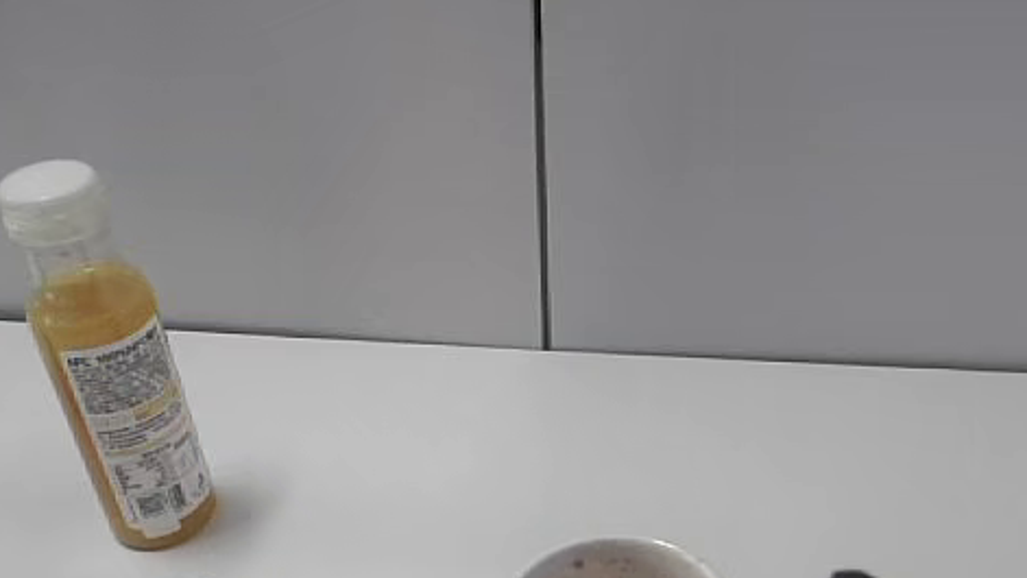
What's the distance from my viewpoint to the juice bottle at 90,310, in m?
That's 0.445 m.
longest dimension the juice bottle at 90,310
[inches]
Roughly 7.1 in.
